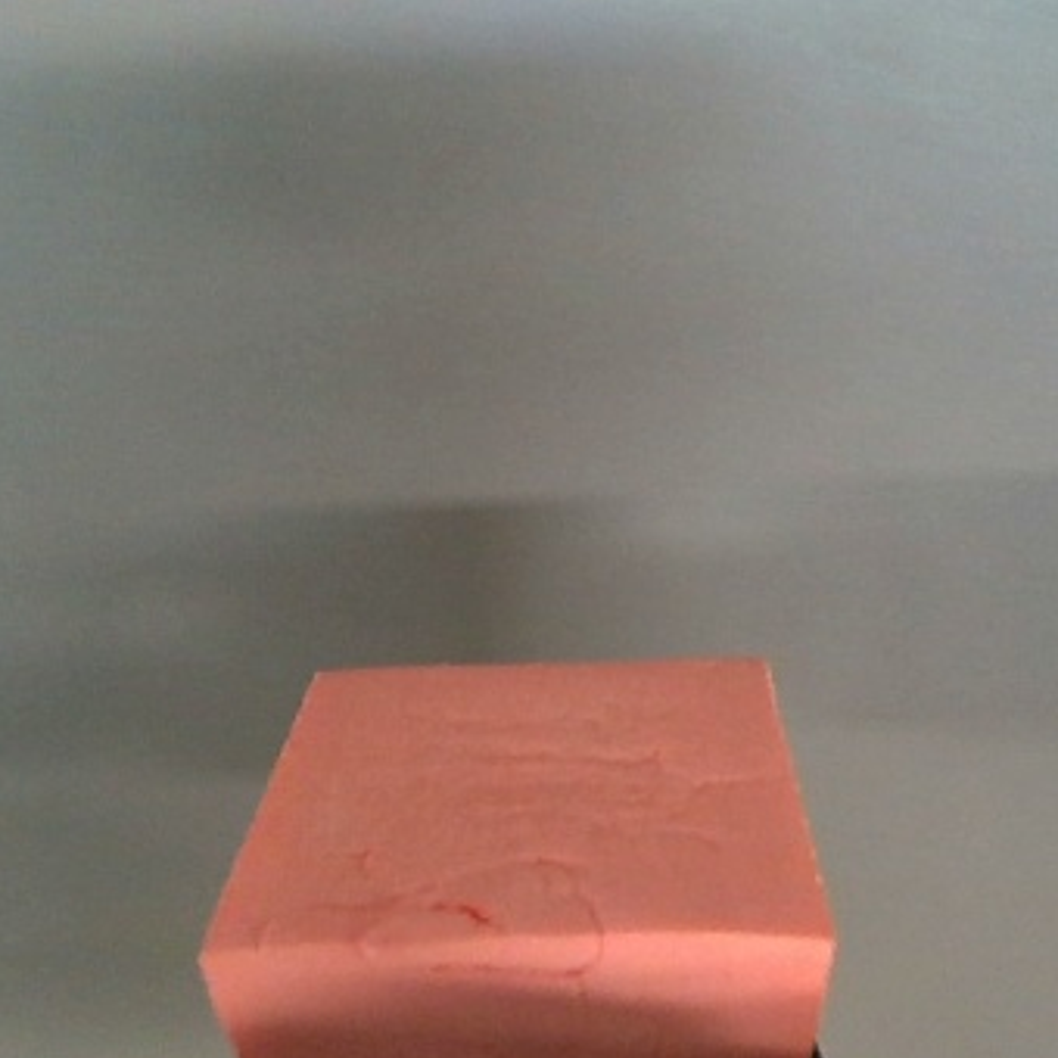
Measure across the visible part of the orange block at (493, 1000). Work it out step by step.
Physical span ≈ 6.1 cm
Edge pixels: (216, 1004), (823, 997)
Apparent span = √((823 − 216)² + (1004 − 997)²) = 607 px
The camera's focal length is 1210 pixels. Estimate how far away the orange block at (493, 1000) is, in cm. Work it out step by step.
Distance from the camera = focal length × physical span ÷ apparent span = 1210 × 6.1 ÷ 607 = 12.2 cm
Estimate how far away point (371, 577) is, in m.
0.272
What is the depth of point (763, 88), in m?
0.226
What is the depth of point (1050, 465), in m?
0.254
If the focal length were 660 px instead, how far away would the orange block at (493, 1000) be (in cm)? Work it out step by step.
Distance from the camera = focal length × physical span ÷ apparent span = 660 × 6.1 ÷ 607 = 6.6 cm
